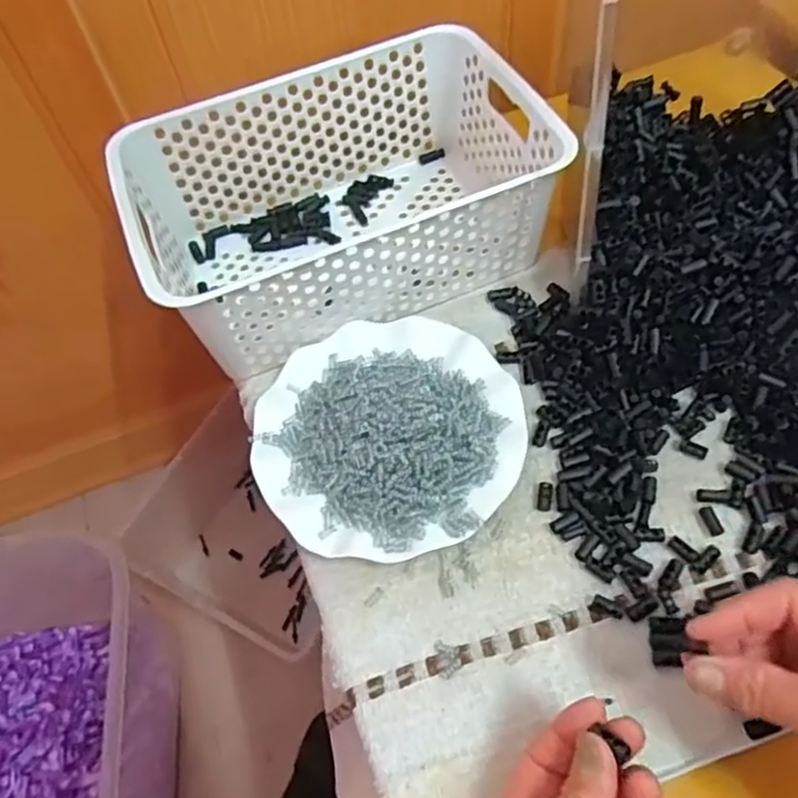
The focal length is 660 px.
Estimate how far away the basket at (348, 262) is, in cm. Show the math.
Edge pixels: (137, 277), (575, 134)
Real size ≈ 36.9 cm
Size in the image = sqrt((575 - 137)^2 + (277 - 134)^2) = 461 px
Distance = focal length * real size / size in the image = 660 * 36.9 / 461 = 52.8 cm
